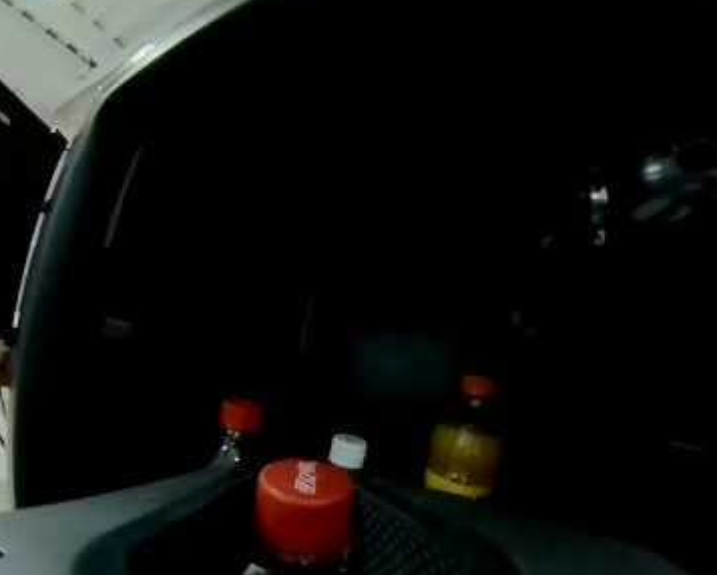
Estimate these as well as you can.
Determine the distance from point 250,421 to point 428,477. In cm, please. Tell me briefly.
The actual distance between point 250,421 and point 428,477 is close to 15.3cm.
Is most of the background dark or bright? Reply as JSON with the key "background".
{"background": "dark"}
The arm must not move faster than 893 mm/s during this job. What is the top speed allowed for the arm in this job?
The arm may move at up to 893 mm/s.
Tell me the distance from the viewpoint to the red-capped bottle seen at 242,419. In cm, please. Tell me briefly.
Relative to the camera, the red-capped bottle seen at 242,419 sits at a depth of 17.0cm.
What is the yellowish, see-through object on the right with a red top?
It is a bottle holding a yellow drink.
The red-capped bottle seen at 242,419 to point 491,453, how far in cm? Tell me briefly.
From the red-capped bottle seen at 242,419 to point 491,453 it is 18.3cm.
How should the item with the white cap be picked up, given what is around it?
Approach it slowly and keep clear of the large red cap in front of it, so nothing gets knocked over.
